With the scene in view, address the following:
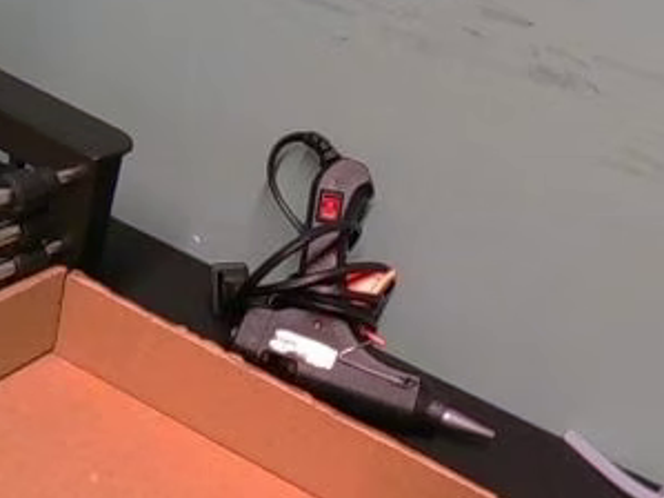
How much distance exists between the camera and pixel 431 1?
38.6 centimetres

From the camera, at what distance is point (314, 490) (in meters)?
0.343

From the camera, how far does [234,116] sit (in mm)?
449

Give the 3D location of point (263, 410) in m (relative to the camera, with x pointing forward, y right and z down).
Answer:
(0.343, -0.026, 0.063)

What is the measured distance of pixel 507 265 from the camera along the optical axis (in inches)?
15.97

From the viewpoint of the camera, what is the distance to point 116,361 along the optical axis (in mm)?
367

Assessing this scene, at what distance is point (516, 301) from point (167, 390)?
163mm

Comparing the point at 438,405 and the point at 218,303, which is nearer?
the point at 438,405

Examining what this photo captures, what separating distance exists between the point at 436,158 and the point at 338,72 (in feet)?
0.200

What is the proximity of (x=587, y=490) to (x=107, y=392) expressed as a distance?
217 millimetres

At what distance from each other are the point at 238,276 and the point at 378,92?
108 millimetres

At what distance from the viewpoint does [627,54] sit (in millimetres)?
354

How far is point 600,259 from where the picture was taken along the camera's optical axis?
1.261 feet

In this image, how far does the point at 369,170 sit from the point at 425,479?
6.35 inches

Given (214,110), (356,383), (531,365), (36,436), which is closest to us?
(36,436)

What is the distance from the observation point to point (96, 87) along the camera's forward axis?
0.482 m

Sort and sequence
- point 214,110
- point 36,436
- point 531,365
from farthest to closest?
1. point 214,110
2. point 531,365
3. point 36,436

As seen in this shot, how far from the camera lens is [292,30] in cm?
42.1

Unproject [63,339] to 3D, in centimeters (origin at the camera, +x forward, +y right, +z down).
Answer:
(37.6, -10.9, 3.7)

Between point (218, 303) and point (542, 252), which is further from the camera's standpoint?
point (218, 303)

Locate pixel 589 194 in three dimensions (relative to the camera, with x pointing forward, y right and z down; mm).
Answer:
(378, 114, -24)

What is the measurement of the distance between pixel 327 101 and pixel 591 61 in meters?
0.127
